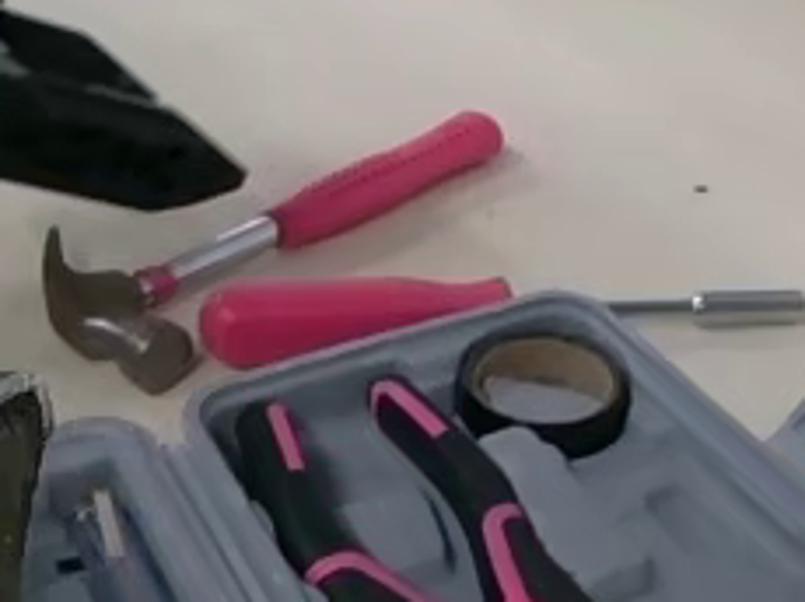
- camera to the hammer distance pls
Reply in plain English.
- Roughly 38.5 cm.
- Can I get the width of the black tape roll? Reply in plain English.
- 4.3 cm wide.
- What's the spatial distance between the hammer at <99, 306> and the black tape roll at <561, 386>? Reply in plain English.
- About 13.3 cm.
